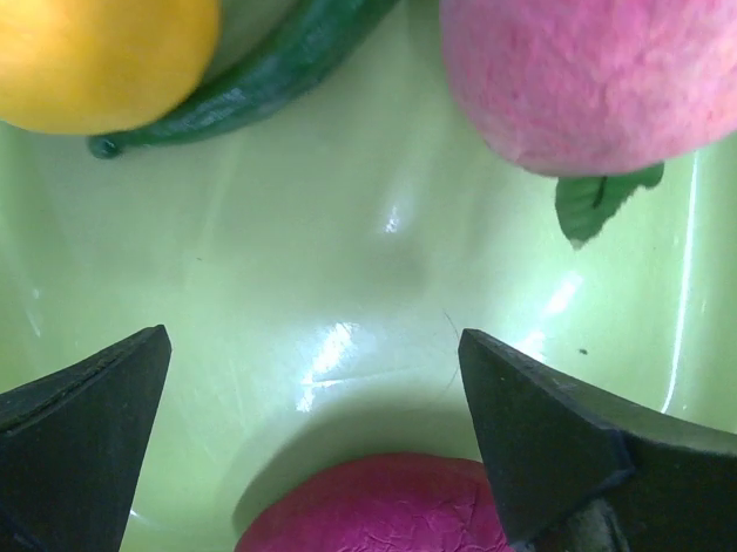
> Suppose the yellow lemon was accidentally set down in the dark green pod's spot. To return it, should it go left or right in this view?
left
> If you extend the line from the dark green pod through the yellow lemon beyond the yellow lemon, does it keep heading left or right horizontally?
left
